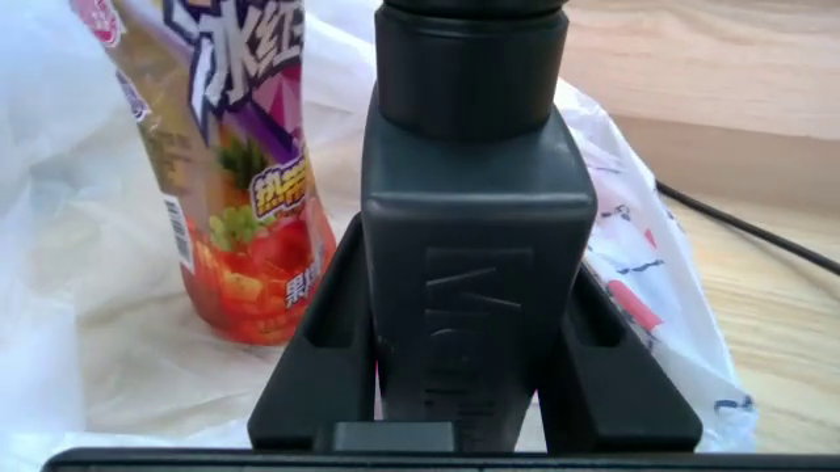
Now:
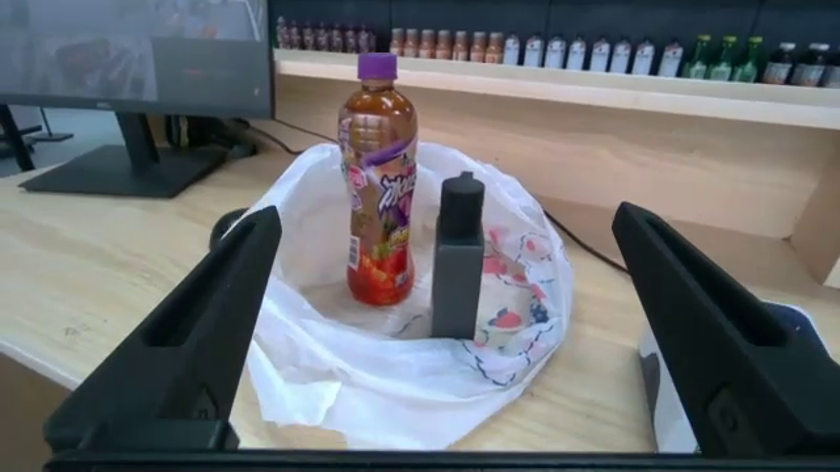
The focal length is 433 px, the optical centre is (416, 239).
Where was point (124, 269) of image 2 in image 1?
out of view
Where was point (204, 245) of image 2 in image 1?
out of view
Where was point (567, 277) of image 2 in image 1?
[685, 265]
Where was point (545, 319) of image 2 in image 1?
hidden
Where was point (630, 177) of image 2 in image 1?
[720, 68]
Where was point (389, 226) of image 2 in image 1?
[239, 161]
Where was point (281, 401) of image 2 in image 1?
out of view
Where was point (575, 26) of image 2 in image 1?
out of view
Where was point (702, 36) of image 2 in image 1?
out of view
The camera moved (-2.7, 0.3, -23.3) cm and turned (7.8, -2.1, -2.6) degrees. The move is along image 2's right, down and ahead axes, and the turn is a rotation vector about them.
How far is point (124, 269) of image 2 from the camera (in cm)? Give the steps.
Same point in image 1: out of view, so can't triangulate
Estimated depth ≈ 45.6 cm
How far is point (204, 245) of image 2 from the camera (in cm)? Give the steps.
Same point in image 1: out of view, so can't triangulate
Estimated depth ≈ 50.0 cm
